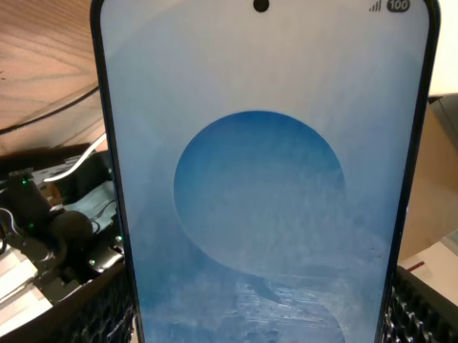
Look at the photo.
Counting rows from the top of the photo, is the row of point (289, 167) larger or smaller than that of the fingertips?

Smaller.

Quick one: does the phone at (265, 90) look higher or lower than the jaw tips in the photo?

Higher.

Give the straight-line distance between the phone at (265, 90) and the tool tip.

About 5.8 cm.

